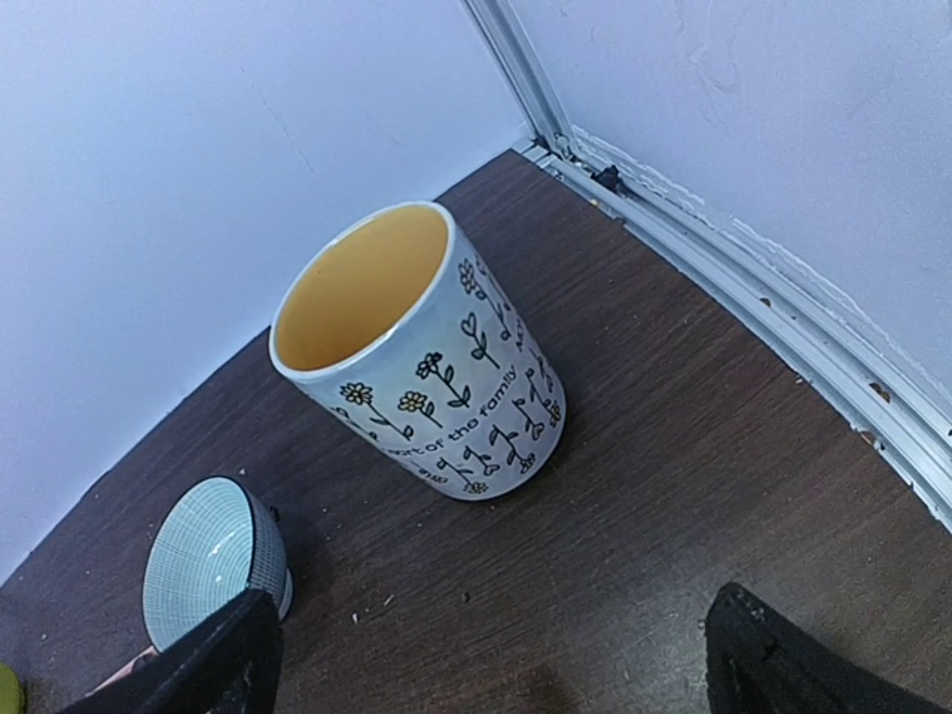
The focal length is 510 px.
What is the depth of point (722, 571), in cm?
17.1
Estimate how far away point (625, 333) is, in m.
0.263
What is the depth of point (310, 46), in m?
0.361
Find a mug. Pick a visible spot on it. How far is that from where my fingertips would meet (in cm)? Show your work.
Where the fingertips would meet: at (491, 623), depth ≈ 9.2 cm
Mug: at (397, 330), depth ≈ 15.6 cm
Ahead = object depth − fingertip depth = 15.6 − 9.2 = 6.4 cm
Right of the fingertips ≈ -2.8 cm
Down from the fingertips ≈ -6.1 cm
Distance = √(ahead² + right² + down²) = √(6.4² + (-2.8)² + (-6.1)²) = 9.3 cm
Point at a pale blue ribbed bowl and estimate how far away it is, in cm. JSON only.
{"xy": [219, 546], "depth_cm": 26.8}
